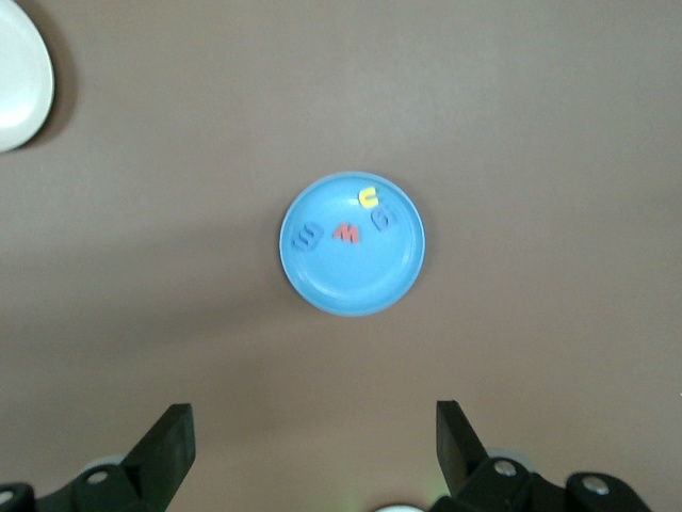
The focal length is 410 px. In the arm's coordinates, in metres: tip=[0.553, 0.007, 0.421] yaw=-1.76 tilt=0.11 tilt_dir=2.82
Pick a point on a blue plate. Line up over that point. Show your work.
Blue plate: pixel (352, 237)
Spot straight below the gripper: (336, 232)
Gap right in the image ≈ 0.022 m
Gap up in the image ≈ -0.007 m
Image right, in the arm's axes = (cos(yaw), sin(yaw)) = (cos(-1.76), sin(-1.76)) = (-0.188, -0.982)
Image up, in the arm's axes = (-sin(yaw), cos(yaw)) = (0.982, -0.188)
Move = gap right × image right + gap up × image up = 0.022 × (-0.188, -0.982) + (-0.007) × (0.982, -0.188) = (-0.011, -0.020) m
Target = tip + move = (0.553, 0.007) + (-0.011, -0.020) = (0.542, -0.013) m
Distance to move = √((-0.011)² + (-0.020)²) = 0.023 m
Lined up to begin with (within 0.02 m)? 0.023 ≥ 0.02, so no
